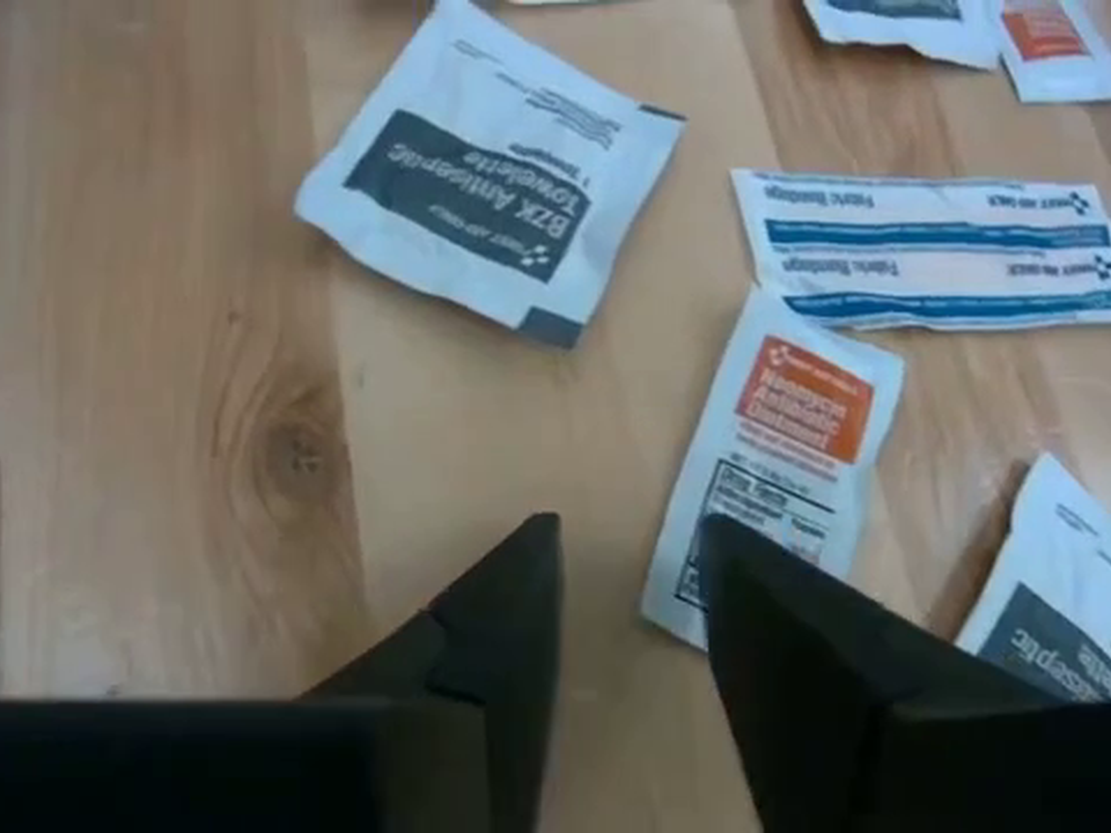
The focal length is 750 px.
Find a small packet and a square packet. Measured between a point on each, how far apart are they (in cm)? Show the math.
Small packet: pixel (781, 452), depth: about 12.6 cm
Square packet: pixel (494, 167), depth: about 12.5 cm
Offset in the image plane: about 6.8 cm
Depth offset = 12.6 - 12.5 = 0.1 cm
Total distance = sqrt(offset in the image plane^2 + depth offset^2) = sqrt(6.8^2 + 0.1^2) = 6.8 cm
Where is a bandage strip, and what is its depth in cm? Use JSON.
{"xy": [943, 241], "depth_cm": 14.9}
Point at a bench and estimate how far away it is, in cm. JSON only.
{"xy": [100, 417], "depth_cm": 10.1}
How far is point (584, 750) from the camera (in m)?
0.106
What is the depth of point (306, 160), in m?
0.119
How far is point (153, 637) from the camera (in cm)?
9.6
